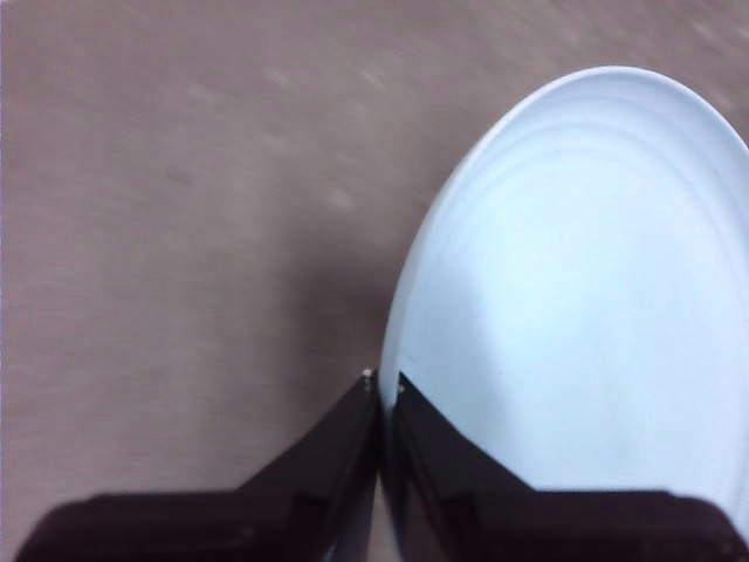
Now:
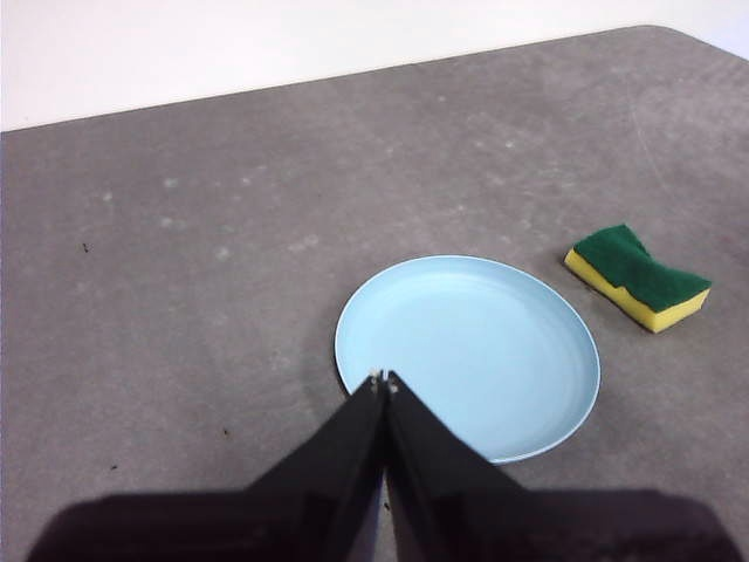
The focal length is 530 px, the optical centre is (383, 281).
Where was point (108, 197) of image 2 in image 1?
[206, 109]
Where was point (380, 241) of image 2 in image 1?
hidden
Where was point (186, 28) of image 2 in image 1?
out of view
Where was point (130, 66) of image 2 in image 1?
out of view
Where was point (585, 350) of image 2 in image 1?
out of view
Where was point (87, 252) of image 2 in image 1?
[186, 194]
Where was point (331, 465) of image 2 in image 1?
on the gripper
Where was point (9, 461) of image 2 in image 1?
[122, 477]
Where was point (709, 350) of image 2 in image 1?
out of view
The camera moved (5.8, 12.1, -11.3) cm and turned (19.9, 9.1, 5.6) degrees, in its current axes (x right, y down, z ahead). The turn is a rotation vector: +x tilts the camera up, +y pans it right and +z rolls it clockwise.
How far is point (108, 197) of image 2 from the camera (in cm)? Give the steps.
Same point in image 1: (206, 109)
Lens distortion: small
Without the rotation = (206, 109) rotated by (-19.9, -9.1, -5.6) degrees = (109, 316)
Parallax in y = 316 - 197 = 119 px
Pixels from centre = 316 - 281 = 35 px
Depth = (focal length * move down - pixels from centre * move ahead) / parallax = (530 * 12.1 - 35 * (-11.3)) / 119 = (6413 - (-395.5)) / 119 = 6808.5 / 119 = 57.2 cm
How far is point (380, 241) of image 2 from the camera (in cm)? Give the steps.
Same point in image 1: hidden, so can't triangulate
Estimated depth ~ 53.4 cm
